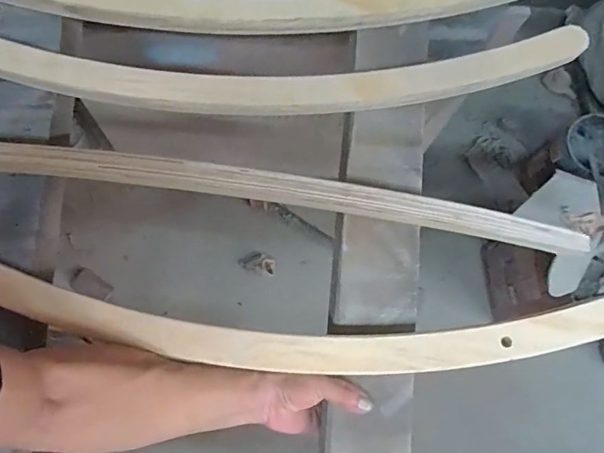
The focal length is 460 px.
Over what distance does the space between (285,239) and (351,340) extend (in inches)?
33.10

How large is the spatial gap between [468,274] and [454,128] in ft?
1.857

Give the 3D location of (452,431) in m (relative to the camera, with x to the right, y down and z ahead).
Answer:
(0.372, 0.514, 1.220)

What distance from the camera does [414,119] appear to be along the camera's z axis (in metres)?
0.552

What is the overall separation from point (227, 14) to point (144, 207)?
874mm

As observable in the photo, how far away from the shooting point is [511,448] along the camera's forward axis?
1208mm

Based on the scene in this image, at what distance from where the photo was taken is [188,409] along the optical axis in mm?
452

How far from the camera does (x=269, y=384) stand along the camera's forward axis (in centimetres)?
48.8

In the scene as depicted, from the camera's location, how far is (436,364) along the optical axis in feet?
1.618

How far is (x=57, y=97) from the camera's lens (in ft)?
1.713

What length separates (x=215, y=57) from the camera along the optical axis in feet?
2.434

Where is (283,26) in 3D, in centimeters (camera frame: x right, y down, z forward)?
(-2.4, -23.8, 52.9)

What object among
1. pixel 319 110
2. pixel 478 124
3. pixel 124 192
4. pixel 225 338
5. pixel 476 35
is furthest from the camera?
pixel 478 124

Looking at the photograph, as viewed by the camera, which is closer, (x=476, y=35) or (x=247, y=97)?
(x=247, y=97)

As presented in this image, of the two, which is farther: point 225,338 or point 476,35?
point 476,35

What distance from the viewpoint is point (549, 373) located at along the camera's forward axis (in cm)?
122.4

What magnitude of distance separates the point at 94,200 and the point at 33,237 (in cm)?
79.4

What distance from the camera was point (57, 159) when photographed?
0.453m

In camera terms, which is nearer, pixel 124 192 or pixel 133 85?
pixel 133 85

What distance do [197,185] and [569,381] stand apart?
116.5 cm

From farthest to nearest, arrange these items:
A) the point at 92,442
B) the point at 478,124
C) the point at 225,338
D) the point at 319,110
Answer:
the point at 478,124 → the point at 319,110 → the point at 225,338 → the point at 92,442

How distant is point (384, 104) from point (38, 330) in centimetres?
46.8

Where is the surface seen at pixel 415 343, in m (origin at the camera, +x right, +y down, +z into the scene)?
(0.116, 0.120, 0.496)
